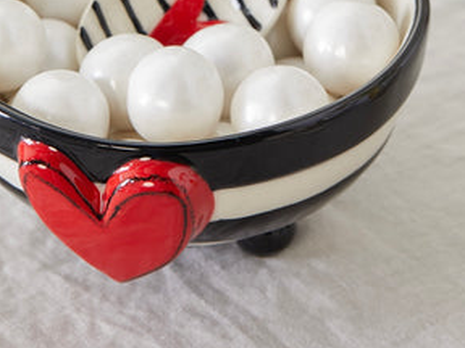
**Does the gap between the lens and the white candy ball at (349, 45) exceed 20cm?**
Yes

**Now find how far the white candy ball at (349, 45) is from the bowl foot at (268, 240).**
~5.7cm

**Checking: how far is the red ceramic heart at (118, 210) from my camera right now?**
~42.0cm

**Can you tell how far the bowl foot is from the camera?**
~48.2cm

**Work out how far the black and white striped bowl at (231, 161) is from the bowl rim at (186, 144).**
~1.3cm

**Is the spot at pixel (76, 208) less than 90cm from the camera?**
Yes

